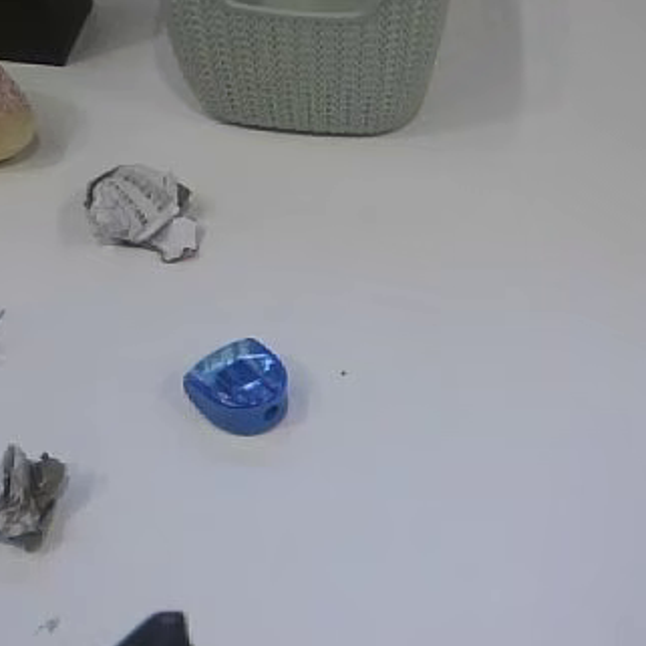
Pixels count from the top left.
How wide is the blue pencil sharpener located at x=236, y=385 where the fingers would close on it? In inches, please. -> 1.6in.
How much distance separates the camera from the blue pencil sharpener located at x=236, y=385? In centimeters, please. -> 40.6cm.
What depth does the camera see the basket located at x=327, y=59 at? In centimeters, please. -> 49.2cm.
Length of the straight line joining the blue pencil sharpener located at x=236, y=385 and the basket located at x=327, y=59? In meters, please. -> 0.189m.
